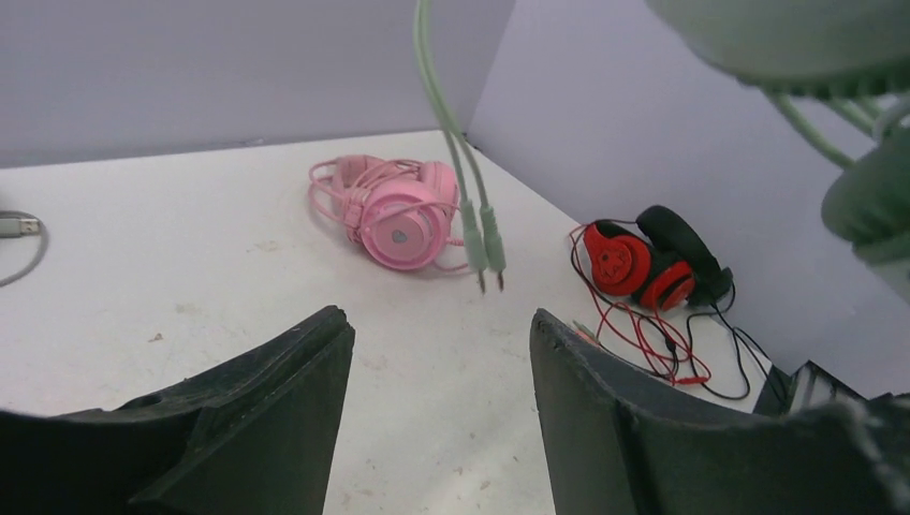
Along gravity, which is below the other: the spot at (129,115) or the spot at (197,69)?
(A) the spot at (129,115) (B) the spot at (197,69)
A
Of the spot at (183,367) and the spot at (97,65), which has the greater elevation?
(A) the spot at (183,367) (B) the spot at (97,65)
B
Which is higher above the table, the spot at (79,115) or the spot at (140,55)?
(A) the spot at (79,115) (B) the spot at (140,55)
B
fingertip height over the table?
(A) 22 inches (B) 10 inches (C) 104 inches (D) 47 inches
B
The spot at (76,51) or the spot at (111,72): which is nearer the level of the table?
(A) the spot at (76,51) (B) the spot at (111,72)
B
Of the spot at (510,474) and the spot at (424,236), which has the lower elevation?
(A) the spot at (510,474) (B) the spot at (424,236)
A
